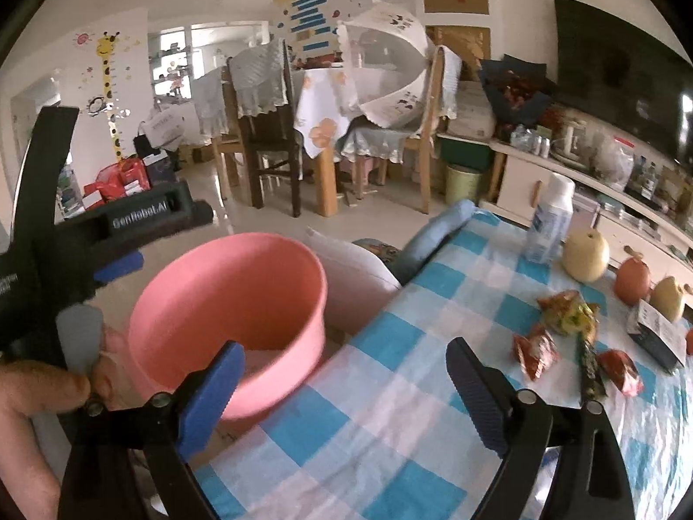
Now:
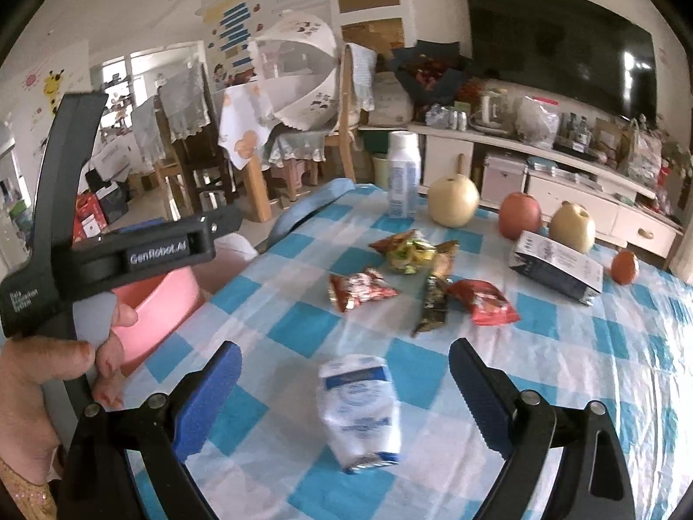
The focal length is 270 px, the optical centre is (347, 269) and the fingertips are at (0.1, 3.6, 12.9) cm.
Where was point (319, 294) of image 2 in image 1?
[498, 354]
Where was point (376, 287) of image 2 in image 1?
[553, 352]
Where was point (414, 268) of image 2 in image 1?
[573, 332]
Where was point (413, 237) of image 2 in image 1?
[579, 300]
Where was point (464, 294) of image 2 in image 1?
[612, 365]
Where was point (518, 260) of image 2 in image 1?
[636, 329]
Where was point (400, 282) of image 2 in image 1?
[559, 343]
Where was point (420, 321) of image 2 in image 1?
[585, 390]
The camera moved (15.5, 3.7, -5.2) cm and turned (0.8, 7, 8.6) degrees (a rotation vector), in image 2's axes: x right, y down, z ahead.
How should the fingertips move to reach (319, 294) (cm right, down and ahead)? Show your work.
Same point in image 1: (498, 354)
Lens distortion: too large to triangulate
Estimated depth ≈ 29.2 cm
Right of the camera = (x − centre x) × depth / focal length = (319 − 347) × 29.2 / 270 = -3.0 cm
Down from the camera = (y − centre y) × depth / focal length = (294 − 269) × 29.2 / 270 = 2.7 cm
Offset = (right, down, depth) − fingertips = (-3.0, 2.7, 29.2) − (0.1, 3.6, 12.9) = (-3.1, -0.9, 16.3) cm
Between the fingers? no
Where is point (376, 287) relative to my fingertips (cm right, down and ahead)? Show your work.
Same point in image 1: (553, 352)
Lens distortion: too large to triangulate
Estimated depth ≈ 27.1 cm
Right of the camera = (x − centre x) × depth / focal length = (376 − 347) × 27.1 / 270 = 2.9 cm
Down from the camera = (y − centre y) × depth / focal length = (287 − 269) × 27.1 / 270 = 1.8 cm
Offset = (right, down, depth) − fingertips = (2.9, 1.8, 27.1) − (0.1, 3.6, 12.9) = (2.8, -1.8, 14.2) cm
Between the fingers? no
